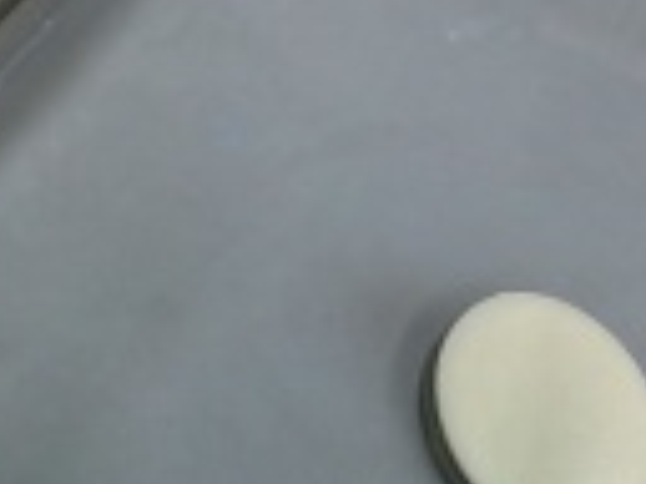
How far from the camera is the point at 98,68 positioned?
0.161m

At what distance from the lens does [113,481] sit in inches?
5.47

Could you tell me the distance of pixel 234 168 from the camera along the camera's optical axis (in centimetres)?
16.5

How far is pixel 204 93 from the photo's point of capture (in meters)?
0.167

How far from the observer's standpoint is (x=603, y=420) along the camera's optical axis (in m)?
0.169

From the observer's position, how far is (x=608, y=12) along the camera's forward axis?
212 mm

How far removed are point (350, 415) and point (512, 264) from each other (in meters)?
0.039

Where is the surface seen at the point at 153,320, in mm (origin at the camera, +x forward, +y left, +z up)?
(150, 23, -11)

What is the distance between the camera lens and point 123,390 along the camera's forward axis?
144mm

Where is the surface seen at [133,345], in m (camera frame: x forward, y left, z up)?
(0.147, 0.026, -0.014)

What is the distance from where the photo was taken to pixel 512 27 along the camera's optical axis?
200 mm

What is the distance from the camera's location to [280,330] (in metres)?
0.157

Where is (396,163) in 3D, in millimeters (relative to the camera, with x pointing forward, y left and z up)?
(178, -11, 13)

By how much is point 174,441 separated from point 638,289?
8.3cm

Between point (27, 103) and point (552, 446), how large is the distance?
0.087 meters

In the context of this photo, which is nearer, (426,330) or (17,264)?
(17,264)

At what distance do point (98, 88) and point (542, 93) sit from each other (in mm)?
79

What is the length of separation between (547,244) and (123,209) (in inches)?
2.73
